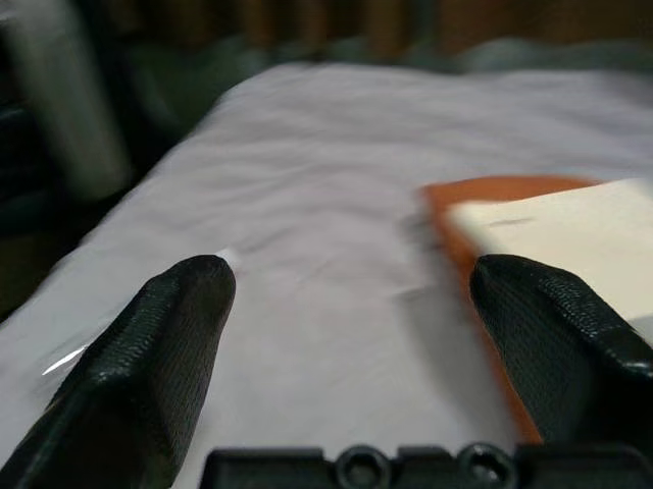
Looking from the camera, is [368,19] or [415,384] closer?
[415,384]

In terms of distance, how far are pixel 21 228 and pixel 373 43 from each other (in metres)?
0.818

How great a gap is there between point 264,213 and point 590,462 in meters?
0.503

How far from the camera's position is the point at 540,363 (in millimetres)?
73

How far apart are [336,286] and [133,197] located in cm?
35.5

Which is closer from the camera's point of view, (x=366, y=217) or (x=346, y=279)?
(x=346, y=279)

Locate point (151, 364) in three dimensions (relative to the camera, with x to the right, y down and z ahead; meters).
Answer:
(-0.026, 0.018, 0.061)

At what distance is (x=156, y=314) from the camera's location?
0.222 ft

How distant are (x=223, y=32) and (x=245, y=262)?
76.6 centimetres

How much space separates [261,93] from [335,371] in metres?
0.706

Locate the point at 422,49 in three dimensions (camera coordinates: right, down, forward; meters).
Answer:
(0.212, -0.422, 0.912)

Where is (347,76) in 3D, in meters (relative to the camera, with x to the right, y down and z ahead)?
(0.046, -0.363, 0.919)

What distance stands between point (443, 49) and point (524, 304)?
3.024 feet

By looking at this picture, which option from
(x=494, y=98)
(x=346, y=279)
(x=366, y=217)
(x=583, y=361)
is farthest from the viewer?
(x=494, y=98)

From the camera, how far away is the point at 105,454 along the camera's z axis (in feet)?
0.200

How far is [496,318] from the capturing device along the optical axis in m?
0.091

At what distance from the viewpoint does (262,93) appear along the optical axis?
89.0cm

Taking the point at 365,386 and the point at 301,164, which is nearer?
the point at 365,386

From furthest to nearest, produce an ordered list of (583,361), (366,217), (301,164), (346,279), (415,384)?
(301,164), (366,217), (346,279), (415,384), (583,361)

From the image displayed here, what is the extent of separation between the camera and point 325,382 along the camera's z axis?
0.340 m

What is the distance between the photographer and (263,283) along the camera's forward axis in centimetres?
43.3

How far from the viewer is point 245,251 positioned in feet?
1.565

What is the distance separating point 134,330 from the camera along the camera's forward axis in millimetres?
65
